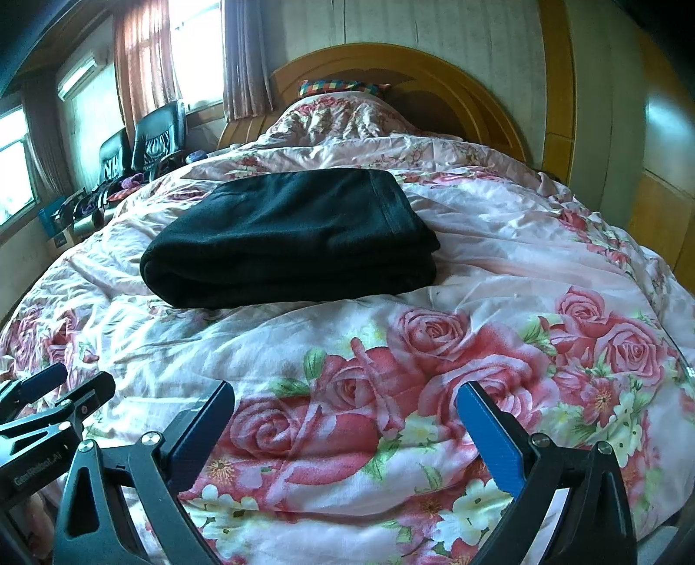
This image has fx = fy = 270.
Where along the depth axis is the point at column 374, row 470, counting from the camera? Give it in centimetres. Close to 12.2 cm.
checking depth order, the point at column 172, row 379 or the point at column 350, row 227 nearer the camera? Looks like the point at column 172, row 379.
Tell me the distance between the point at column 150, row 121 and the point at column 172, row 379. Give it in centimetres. About 240.6 cm, straight-line.
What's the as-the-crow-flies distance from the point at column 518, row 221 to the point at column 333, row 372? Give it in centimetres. roughly 31.0 cm
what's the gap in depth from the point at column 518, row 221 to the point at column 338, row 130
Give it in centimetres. Estimated 79.6 cm.
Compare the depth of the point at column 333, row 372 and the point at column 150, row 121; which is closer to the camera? The point at column 333, row 372 is nearer.
